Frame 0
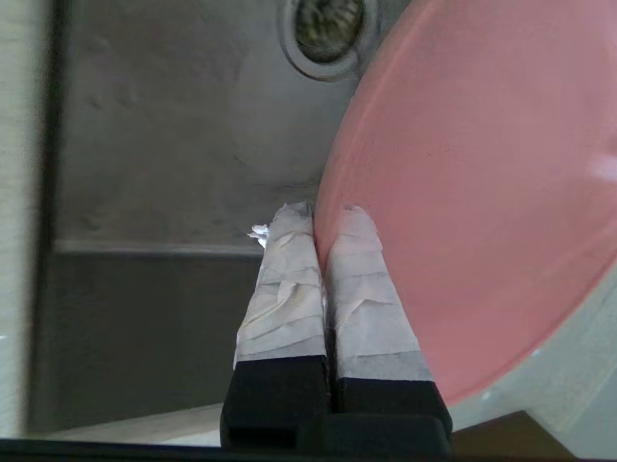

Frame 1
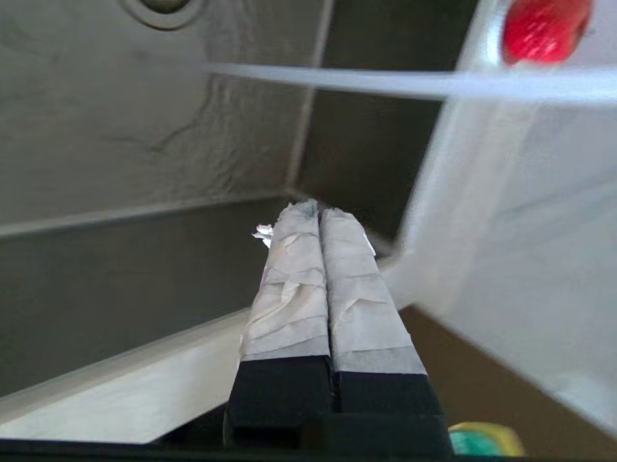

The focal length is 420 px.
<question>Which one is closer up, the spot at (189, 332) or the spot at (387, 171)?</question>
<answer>spot at (189, 332)</answer>
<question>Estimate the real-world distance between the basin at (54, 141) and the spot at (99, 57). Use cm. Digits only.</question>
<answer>9.6</answer>
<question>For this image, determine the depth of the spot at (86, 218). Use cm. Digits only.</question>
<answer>45.0</answer>
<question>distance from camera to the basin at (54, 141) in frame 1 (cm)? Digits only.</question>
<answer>39.9</answer>
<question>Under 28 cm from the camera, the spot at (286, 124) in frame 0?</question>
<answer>no</answer>
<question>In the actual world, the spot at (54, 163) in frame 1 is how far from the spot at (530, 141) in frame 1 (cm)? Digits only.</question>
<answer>58.3</answer>
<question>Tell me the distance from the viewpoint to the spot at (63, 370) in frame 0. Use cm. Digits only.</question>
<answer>29.2</answer>
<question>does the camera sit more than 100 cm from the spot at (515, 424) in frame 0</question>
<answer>no</answer>
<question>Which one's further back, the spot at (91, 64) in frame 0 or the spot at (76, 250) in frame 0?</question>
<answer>spot at (76, 250) in frame 0</answer>
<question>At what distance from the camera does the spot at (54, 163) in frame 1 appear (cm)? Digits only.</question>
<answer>40.7</answer>
